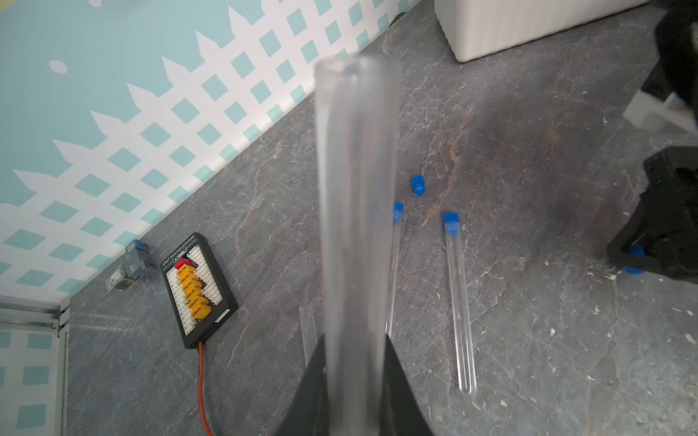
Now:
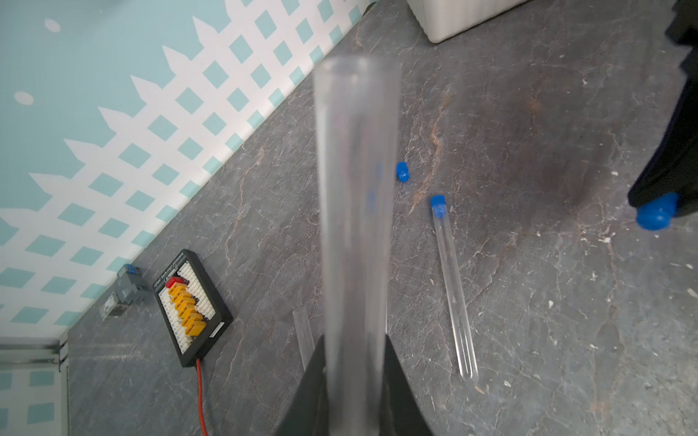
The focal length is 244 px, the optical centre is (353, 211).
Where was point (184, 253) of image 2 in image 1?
[195, 236]
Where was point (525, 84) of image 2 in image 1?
[546, 115]
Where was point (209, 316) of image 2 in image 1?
[216, 302]
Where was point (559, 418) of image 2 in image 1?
out of view
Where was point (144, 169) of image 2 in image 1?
[162, 148]
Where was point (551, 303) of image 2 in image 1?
[553, 331]
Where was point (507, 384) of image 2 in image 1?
[504, 403]
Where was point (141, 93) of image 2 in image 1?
[168, 75]
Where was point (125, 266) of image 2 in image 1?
[135, 241]
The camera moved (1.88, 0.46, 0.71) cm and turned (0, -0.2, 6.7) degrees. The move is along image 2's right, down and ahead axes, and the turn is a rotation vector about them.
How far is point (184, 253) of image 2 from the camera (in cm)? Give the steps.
Same point in image 1: (195, 236)
Lens distortion: small
Without the rotation = (195, 236) rotated by (0, 0.2, -6.7) degrees = (200, 254)
Disparity in x = 200 - 184 = 16 px
Pixels from centre = 200 - 353 = -153 px
Depth = (focal length × move right - pixels from centre × move ahead) / disparity = (244 × 1.88 - (-153) × 0.71) / 16 = (458.72 - (-108.63)) / 16 = 567.35 / 16 = 35.5 cm
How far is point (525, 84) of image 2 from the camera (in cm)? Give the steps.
Same point in image 1: (546, 115)
Lens distortion: small, but non-square pixels can throw off triangulation
Depth by eye ≈ 29.8 cm
